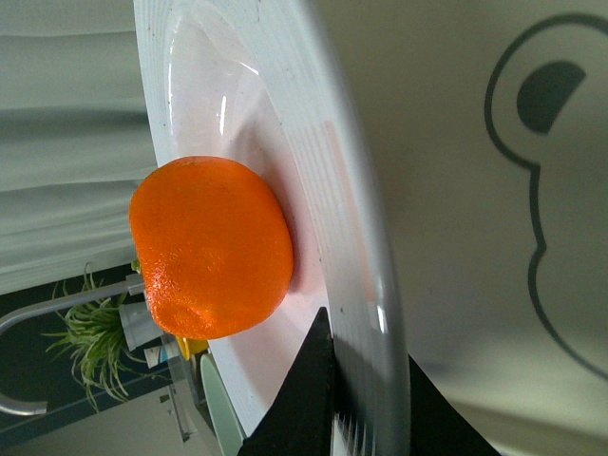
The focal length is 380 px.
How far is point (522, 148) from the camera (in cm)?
8.6
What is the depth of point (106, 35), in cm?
24.5
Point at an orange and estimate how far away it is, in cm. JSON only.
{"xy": [212, 237], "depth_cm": 13.3}
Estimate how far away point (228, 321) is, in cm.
13.7
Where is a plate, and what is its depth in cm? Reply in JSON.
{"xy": [243, 83], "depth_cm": 14.7}
